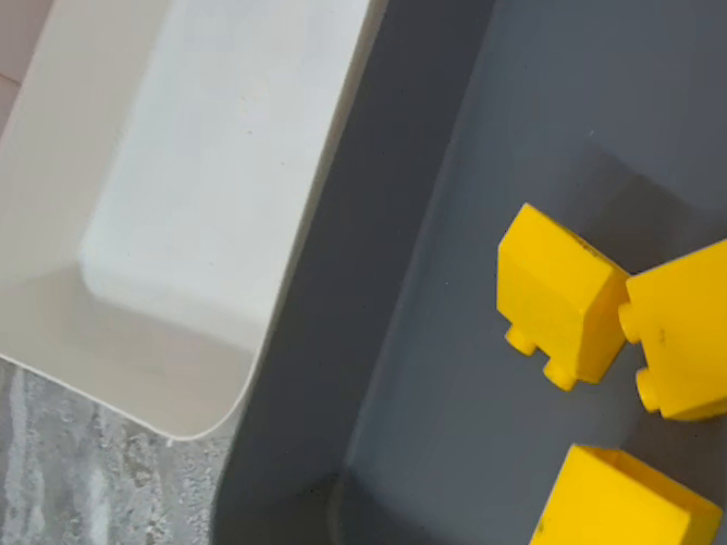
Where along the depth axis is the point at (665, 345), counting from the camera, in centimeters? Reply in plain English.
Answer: Along the camera's viewing axis, the point at (665, 345) is 15.3 cm out.
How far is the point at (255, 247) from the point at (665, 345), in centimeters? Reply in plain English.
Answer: The real-world distance between the point at (255, 247) and the point at (665, 345) is approximately 18.6 cm.
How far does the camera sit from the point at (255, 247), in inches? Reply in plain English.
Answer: From the lens, the point at (255, 247) is about 12.0 in away.
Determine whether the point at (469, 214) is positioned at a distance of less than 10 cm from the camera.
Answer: No.
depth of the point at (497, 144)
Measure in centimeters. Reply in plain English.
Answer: Looking through the camera, the point at (497, 144) is about 24.2 cm away.
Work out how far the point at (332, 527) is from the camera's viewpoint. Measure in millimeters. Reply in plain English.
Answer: The distance from the camera to the point at (332, 527) is 244 mm.
